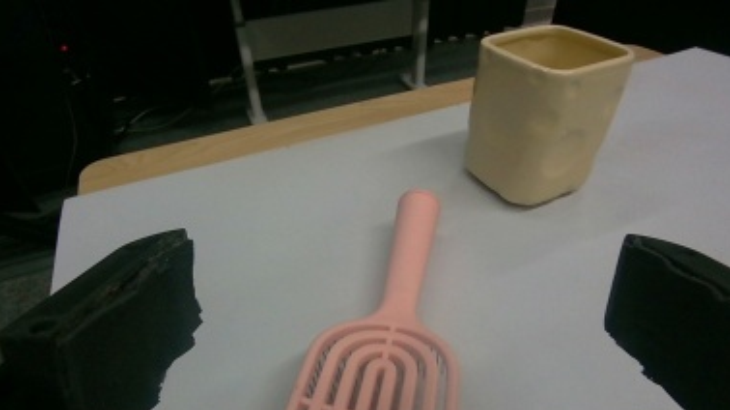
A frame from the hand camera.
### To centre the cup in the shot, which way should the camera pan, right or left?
right

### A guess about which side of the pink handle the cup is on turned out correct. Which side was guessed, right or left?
right

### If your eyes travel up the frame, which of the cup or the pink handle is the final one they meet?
the cup

